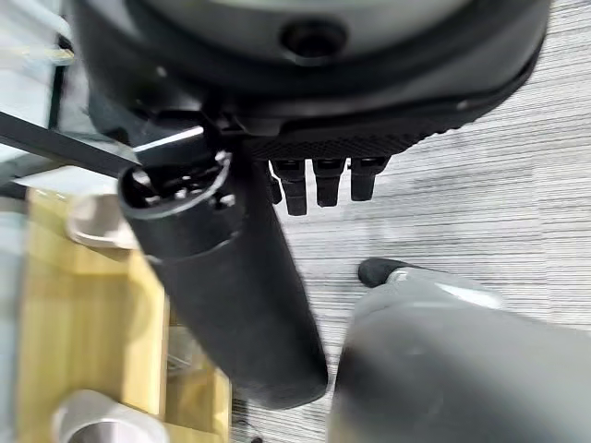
Less than 1.7 inches between the lens and the spot at <388, 360>? (yes/no) -> no
Which is farther away in this picture, the spot at <223, 303> or the spot at <409, 328>? -> the spot at <409, 328>
what is distance of the spot at <216, 402> to the camera -> 22.1 inches
how far is the spot at <409, 328> from the spot at <584, 199> in real life -> 23.3 inches
In this picture, how far from the camera is the spot at <457, 263>? -> 20.8 inches
